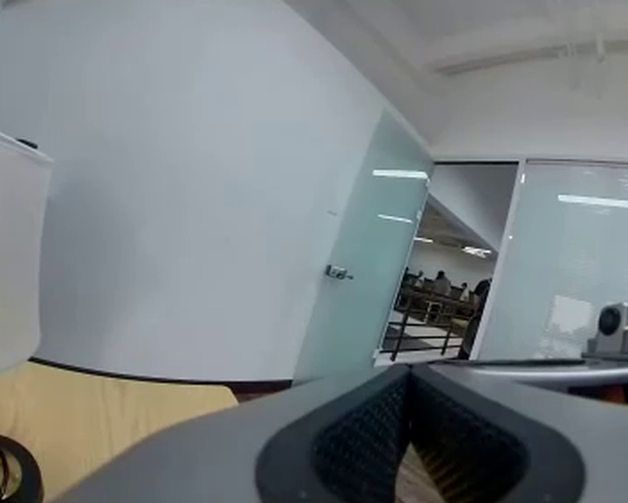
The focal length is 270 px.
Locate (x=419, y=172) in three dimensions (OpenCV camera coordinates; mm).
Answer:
(989, -769, 2385)

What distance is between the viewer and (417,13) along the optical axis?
1.932m

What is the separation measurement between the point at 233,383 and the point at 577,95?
3.560 meters

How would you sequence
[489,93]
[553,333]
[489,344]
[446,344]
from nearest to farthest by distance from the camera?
[553,333] < [489,344] < [489,93] < [446,344]

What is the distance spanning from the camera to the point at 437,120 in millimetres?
2502

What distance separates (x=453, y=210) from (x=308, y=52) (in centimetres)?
248.9

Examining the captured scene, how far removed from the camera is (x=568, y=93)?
1.411 metres

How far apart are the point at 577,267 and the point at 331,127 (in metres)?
2.036

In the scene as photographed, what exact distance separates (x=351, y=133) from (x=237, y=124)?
855 millimetres

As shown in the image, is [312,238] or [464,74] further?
[464,74]

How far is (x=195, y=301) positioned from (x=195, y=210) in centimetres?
51.9

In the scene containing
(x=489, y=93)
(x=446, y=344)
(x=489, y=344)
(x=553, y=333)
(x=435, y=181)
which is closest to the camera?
(x=553, y=333)

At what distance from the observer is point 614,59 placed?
1031 mm

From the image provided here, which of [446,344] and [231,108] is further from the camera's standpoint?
[446,344]

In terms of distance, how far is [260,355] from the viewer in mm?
1890

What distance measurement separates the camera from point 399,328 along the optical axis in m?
3.186

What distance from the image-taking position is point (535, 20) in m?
1.353

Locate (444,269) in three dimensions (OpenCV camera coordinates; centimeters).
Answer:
(217.1, 33.0, 417.2)

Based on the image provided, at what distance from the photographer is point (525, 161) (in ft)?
5.498

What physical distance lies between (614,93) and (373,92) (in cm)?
210.2

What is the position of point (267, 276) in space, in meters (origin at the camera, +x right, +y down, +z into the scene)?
(-0.305, 0.163, 1.824)

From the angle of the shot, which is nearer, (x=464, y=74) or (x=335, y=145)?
(x=335, y=145)

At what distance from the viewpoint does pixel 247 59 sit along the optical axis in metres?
1.466
